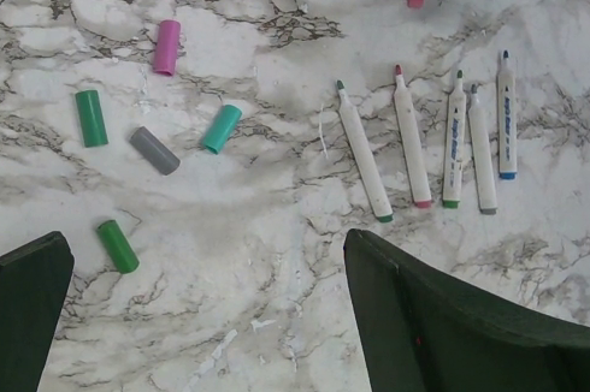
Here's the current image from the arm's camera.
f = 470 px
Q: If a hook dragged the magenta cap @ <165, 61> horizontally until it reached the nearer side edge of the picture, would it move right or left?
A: left
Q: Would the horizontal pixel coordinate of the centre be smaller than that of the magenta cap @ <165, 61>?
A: no
